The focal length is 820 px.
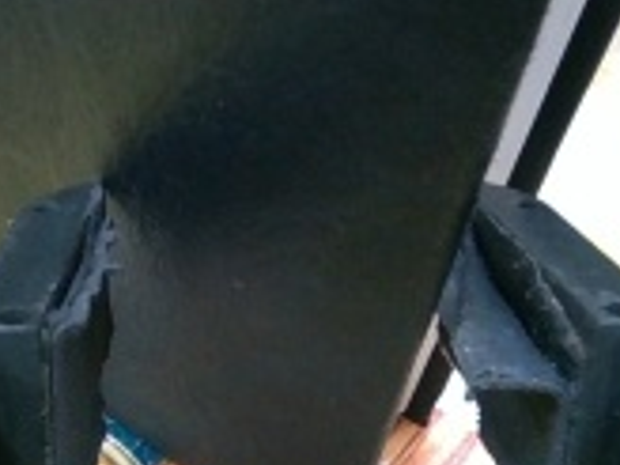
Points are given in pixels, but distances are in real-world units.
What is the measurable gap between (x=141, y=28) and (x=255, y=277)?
0.096 ft

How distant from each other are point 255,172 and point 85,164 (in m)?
0.03

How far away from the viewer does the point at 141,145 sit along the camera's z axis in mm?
88

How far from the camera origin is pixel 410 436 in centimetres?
15.5

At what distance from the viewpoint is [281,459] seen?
0.11 meters

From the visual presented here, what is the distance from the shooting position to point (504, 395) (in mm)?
82

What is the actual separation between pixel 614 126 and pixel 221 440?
29.5 cm

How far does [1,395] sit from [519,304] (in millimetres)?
49

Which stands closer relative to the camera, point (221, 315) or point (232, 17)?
point (232, 17)

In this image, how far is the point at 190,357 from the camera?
0.11 metres

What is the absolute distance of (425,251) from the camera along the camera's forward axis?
77 mm

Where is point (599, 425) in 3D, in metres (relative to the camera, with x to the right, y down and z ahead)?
(0.024, 0.016, 0.074)

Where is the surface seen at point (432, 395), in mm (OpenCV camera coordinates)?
(21, 29, 153)

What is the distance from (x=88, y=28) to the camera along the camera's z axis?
0.08 meters

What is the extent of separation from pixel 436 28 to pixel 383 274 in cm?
2.6

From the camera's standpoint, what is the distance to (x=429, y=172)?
0.233 feet

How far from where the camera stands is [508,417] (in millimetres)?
82

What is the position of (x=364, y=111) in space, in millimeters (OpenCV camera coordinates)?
(4, -10, 71)

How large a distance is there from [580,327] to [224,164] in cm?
3.6
